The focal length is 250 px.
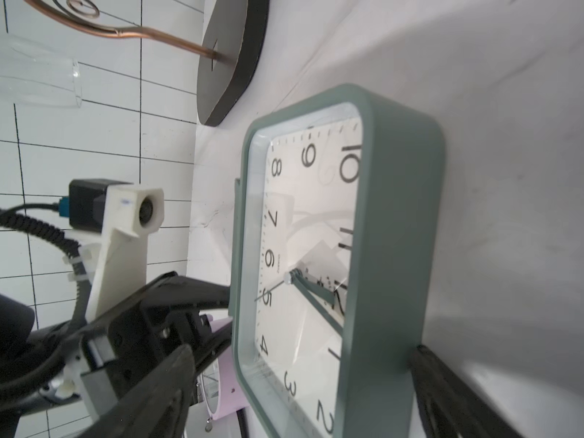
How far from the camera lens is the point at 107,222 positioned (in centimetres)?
16.5

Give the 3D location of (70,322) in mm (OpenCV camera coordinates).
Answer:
(-160, 70, 186)

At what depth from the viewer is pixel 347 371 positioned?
0.252 ft

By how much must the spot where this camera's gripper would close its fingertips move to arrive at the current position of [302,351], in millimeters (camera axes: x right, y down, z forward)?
(0, 9, 23)

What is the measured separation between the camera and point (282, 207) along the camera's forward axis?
0.14 m

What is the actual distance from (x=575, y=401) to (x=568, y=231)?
0.04 m

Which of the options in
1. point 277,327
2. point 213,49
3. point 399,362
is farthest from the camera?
point 213,49

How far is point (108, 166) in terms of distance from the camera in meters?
0.48

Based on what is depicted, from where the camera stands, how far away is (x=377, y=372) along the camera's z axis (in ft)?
0.27

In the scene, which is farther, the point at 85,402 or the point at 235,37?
the point at 235,37

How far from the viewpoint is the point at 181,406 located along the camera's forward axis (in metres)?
0.09

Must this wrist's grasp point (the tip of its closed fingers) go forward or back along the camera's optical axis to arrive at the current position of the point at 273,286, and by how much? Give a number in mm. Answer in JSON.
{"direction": "forward", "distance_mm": 46}

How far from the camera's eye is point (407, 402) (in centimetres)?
9.4

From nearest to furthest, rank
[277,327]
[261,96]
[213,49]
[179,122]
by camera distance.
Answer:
1. [277,327]
2. [261,96]
3. [213,49]
4. [179,122]

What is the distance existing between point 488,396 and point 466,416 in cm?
2.5

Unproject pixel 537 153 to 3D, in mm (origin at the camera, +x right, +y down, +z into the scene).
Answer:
(73, -18, 69)

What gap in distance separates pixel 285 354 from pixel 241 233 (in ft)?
0.22

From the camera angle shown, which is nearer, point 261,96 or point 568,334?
point 568,334

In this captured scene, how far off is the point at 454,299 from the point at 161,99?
0.57 m

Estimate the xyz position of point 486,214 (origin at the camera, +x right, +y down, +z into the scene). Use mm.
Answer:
(66, -2, 79)

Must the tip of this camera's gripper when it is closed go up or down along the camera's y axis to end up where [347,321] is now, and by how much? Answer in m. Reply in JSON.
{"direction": "up", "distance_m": 0.019}

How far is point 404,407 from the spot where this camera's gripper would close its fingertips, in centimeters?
4.2

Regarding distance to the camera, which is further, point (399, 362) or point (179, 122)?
point (179, 122)

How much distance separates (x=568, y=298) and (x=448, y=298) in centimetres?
3.2

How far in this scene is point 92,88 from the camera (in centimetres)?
44.5

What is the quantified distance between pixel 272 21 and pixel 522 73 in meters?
0.21

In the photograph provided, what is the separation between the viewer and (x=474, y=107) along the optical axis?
3.26 inches
